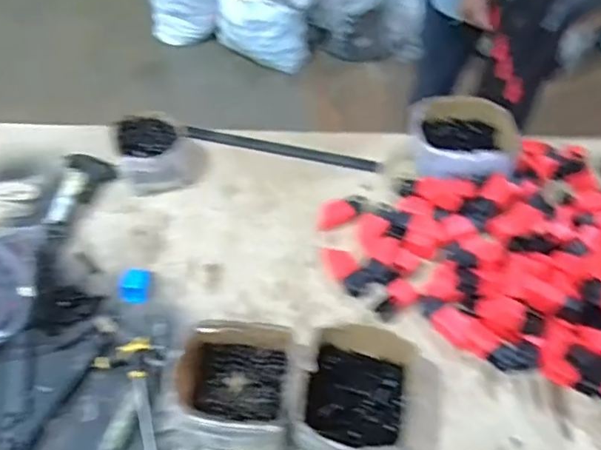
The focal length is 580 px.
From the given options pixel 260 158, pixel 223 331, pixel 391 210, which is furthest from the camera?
pixel 260 158

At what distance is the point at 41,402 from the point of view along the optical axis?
2.468 feet

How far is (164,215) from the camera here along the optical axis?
0.973 m

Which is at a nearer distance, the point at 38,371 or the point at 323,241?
the point at 38,371

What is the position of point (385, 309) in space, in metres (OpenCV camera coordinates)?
(0.126, 0.124, 0.866)

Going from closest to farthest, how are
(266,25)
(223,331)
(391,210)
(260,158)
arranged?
(223,331) < (391,210) < (260,158) < (266,25)

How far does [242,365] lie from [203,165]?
0.406 meters

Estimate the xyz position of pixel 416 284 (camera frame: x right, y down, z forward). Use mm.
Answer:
(181, 93, 920)

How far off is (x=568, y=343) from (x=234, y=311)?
18.35 inches

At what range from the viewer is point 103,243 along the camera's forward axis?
0.929 meters

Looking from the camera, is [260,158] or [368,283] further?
[260,158]

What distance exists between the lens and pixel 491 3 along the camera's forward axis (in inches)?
51.20

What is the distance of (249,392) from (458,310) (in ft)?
1.041

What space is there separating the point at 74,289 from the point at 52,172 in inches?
9.77

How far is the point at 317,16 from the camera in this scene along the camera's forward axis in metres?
2.824

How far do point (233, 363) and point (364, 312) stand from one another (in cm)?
19.9

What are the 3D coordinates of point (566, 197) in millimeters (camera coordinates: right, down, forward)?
(464, -48, 1033)

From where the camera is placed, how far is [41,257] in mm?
903

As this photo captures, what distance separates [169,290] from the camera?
2.918 ft

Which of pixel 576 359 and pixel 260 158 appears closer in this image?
pixel 576 359

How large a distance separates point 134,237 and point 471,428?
0.578 meters

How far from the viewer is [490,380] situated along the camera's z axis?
810 mm

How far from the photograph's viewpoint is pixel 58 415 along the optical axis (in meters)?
0.744
